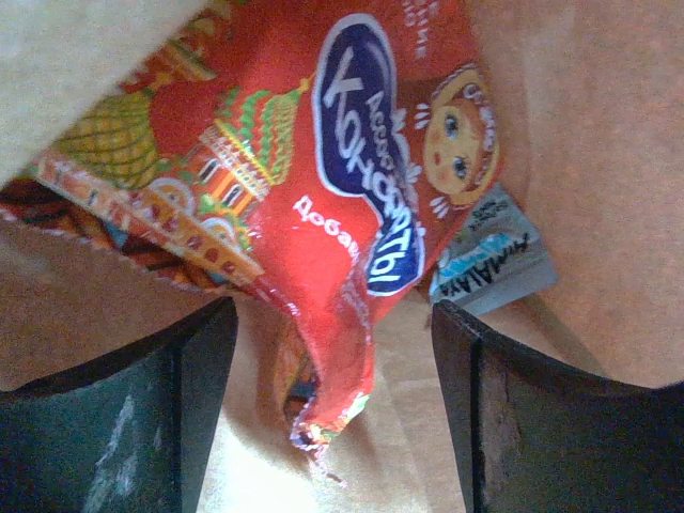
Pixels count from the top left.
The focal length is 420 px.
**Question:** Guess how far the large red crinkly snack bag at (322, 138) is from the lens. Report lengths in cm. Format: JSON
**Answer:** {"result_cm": 12.8}

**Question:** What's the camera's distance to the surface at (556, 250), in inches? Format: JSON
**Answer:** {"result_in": 10.4}

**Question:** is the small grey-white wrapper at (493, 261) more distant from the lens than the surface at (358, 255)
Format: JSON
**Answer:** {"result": true}

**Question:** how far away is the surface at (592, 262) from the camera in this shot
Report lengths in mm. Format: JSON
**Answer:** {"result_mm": 240}

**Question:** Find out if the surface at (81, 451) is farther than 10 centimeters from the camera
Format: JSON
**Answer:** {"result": false}

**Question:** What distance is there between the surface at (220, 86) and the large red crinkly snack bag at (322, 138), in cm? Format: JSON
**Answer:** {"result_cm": 3.4}

